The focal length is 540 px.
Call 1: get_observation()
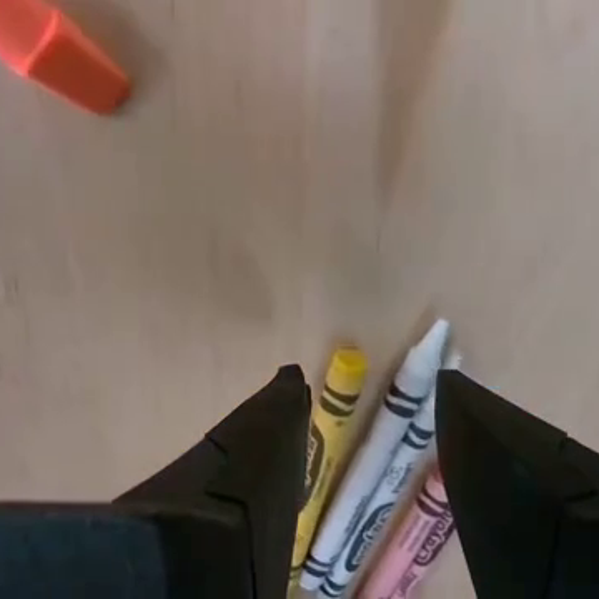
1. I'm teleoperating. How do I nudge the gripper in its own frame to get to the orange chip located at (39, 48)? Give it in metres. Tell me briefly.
Shift 0.052 m to the left, 0.064 m up and 0.012 m back.
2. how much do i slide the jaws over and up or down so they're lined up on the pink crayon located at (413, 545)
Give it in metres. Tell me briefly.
0.017 m to the right and 0.075 m down should do it.
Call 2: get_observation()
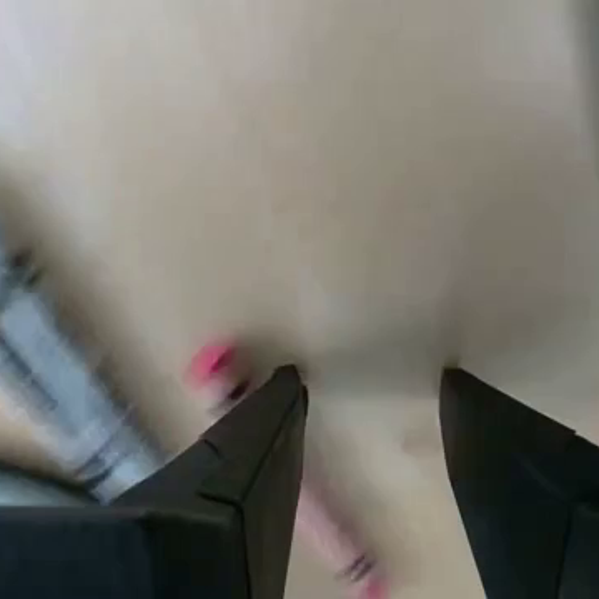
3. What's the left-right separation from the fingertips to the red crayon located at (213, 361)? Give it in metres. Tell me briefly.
0.033 m to the left, more or less.
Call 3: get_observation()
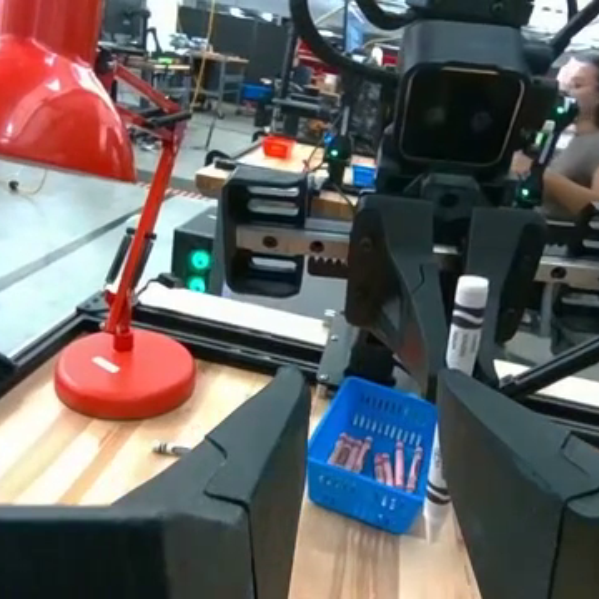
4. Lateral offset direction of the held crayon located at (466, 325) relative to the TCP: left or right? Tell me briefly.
Right, I think.
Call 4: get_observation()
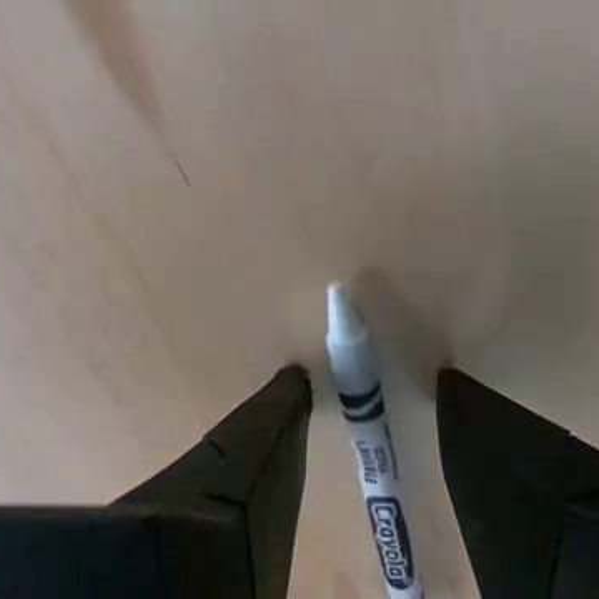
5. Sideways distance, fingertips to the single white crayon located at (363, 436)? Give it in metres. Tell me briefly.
Looks like 0.003 m to the left.
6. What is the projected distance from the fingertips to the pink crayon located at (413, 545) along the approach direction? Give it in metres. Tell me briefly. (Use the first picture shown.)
Roughly 0.038 m.
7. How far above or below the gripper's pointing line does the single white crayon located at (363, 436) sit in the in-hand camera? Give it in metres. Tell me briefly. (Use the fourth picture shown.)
Jog 0.005 m down.
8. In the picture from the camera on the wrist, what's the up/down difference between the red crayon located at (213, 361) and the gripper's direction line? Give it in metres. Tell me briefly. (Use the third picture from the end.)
Move 0.008 m up.
